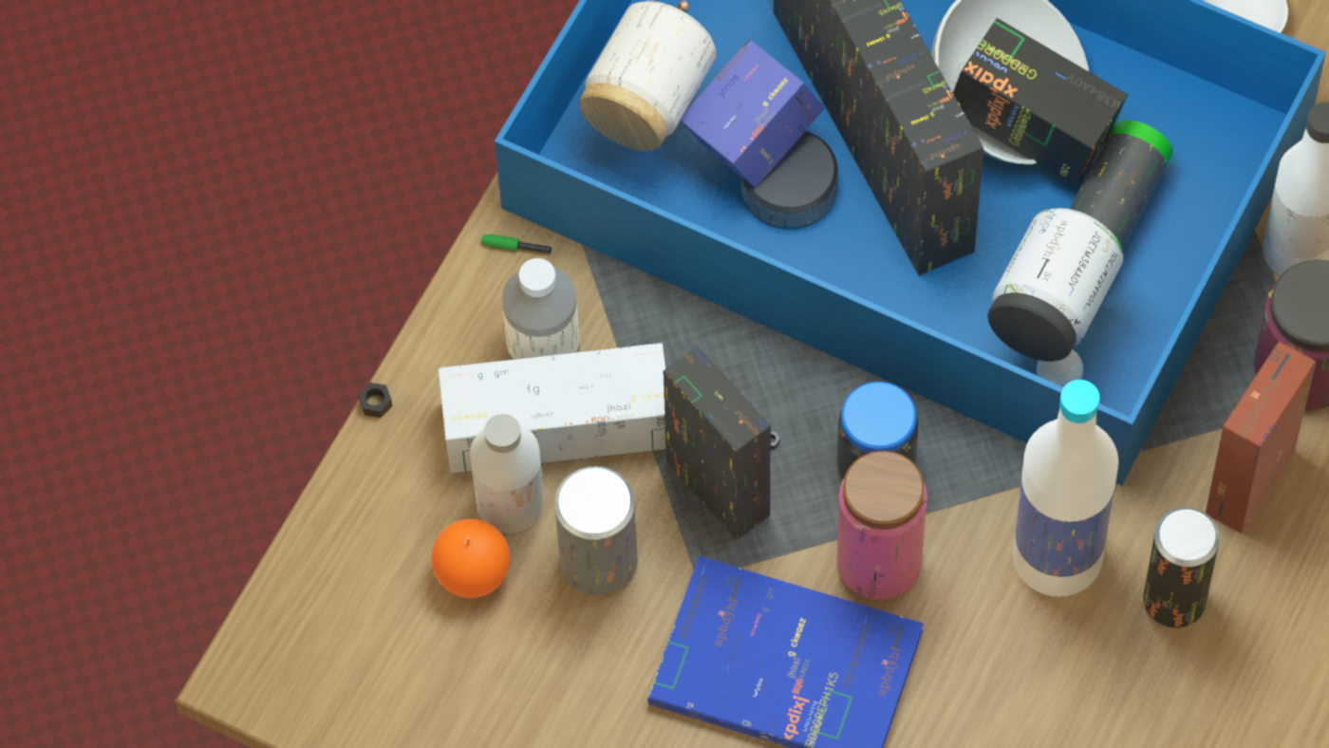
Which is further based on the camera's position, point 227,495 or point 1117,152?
point 227,495

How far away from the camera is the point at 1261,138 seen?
13.374ft

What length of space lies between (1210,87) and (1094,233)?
0.278 metres

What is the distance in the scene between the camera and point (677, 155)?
4.079m

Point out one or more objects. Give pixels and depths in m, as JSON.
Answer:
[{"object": "box", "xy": [1260, 437], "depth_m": 3.760}, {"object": "jar", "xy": [646, 75], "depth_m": 3.945}]

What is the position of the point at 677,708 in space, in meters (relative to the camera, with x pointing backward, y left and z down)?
(-3.833, -0.011, 0.278)

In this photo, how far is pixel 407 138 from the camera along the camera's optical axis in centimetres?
491.3

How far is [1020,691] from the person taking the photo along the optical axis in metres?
3.846

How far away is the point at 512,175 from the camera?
13.103 feet

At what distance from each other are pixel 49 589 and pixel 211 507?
18.4cm

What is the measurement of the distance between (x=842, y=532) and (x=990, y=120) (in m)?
0.427

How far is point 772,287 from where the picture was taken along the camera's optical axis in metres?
3.932

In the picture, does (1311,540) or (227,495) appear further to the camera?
(227,495)

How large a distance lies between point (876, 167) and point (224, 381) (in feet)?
3.365

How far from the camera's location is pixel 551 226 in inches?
159.17

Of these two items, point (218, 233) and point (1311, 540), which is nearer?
point (1311, 540)

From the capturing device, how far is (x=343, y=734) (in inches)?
151.17

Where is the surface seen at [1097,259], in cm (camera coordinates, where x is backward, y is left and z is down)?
(-388.7, -36.5, -9.6)
